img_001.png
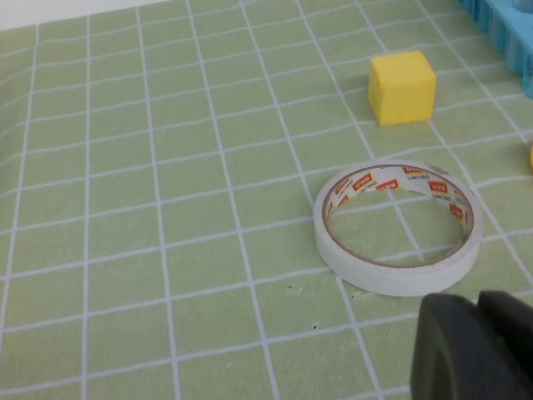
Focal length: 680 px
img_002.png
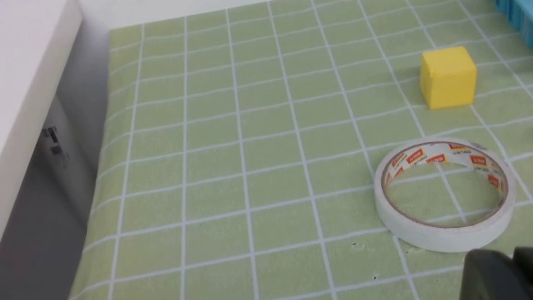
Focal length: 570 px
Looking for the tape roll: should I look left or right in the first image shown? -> Right.
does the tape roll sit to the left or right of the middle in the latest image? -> Right.
